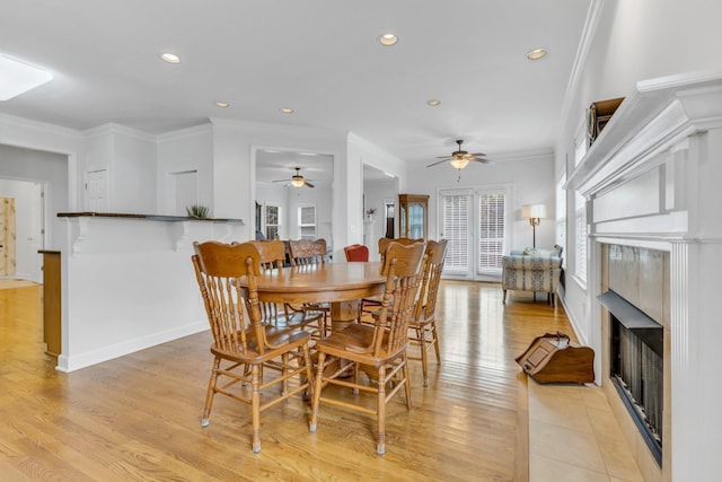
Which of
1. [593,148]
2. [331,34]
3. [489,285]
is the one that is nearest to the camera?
[593,148]

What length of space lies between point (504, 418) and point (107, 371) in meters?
2.91

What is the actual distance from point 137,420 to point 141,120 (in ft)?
13.3

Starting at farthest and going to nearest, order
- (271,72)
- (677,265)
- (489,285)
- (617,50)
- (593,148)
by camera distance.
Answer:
1. (489,285)
2. (271,72)
3. (617,50)
4. (593,148)
5. (677,265)

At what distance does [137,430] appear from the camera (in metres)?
1.94

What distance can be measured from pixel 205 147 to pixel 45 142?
2.28 m

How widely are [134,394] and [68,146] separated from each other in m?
4.58

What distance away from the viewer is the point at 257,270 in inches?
66.0

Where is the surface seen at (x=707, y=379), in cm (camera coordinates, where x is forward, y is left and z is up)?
(96, -94, -38)

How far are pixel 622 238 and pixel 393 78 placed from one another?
261 cm

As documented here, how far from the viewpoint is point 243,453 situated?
68.3 inches

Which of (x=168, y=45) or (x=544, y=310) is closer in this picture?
(x=168, y=45)

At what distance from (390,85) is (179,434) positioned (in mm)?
3449

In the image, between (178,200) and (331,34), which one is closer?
(331,34)

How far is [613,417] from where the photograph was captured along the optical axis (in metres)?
1.96

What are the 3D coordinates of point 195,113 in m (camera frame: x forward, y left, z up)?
(4.42, 2.05, 1.59)

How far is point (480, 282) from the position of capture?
7453 mm

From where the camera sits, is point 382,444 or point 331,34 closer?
point 382,444

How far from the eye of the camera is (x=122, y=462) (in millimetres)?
1680

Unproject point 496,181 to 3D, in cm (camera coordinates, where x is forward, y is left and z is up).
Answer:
(736, -281, 124)

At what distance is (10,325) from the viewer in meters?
4.10

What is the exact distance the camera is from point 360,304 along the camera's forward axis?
112 inches

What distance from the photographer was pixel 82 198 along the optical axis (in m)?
5.32
